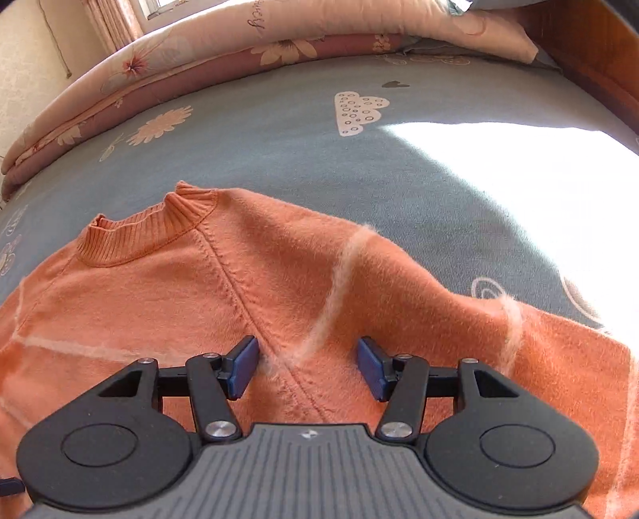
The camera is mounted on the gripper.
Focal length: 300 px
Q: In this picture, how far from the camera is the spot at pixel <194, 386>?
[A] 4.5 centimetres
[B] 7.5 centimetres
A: [B] 7.5 centimetres
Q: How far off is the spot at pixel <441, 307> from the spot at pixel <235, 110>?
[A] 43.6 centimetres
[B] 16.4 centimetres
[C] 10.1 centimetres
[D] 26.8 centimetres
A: [A] 43.6 centimetres
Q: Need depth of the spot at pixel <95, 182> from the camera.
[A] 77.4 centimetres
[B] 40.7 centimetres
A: [B] 40.7 centimetres
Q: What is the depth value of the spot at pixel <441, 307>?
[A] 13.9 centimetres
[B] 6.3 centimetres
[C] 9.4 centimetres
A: [A] 13.9 centimetres
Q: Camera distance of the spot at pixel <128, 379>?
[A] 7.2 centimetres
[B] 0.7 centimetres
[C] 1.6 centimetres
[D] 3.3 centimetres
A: [A] 7.2 centimetres
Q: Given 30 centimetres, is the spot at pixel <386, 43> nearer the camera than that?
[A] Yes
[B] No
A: [B] No
